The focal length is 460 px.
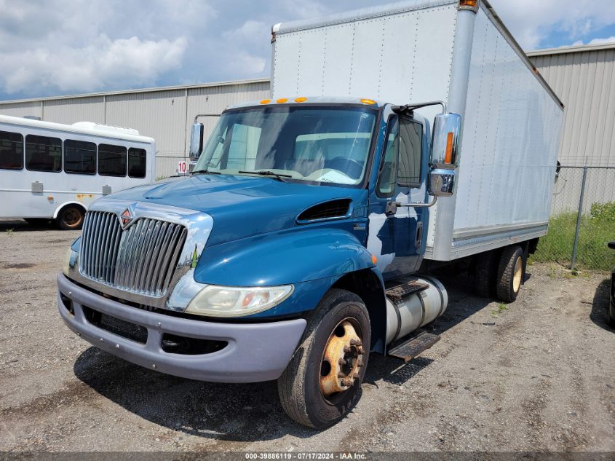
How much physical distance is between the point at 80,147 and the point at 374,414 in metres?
13.1

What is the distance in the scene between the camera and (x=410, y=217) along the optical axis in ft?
15.1

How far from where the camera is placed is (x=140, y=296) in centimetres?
293

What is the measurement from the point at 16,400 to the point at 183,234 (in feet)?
6.75

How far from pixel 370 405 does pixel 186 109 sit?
23643 millimetres

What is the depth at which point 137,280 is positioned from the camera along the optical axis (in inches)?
118

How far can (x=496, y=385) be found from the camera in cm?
443

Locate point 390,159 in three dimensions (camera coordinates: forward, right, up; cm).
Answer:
(412, 74, 64)

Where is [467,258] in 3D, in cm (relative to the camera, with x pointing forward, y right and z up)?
(724, 251, -43)

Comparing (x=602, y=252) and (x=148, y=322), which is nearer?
(x=148, y=322)

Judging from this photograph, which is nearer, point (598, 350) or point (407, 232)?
point (407, 232)

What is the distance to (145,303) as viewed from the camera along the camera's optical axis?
290cm

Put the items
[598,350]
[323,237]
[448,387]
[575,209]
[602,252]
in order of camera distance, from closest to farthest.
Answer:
[323,237]
[448,387]
[598,350]
[602,252]
[575,209]

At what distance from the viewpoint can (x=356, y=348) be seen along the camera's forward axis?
3484 millimetres

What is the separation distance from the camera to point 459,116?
379cm

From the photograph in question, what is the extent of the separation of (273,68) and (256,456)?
15.2 feet

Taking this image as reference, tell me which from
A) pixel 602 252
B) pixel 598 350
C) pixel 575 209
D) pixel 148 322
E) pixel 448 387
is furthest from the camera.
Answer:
pixel 575 209

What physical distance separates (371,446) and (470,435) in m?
0.80

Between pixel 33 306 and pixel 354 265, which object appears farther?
pixel 33 306

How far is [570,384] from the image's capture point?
14.9 ft

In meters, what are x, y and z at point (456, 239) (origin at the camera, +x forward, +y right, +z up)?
(5.23, 1.69, -0.11)

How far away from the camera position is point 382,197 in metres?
4.07

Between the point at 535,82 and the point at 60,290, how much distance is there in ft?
23.1
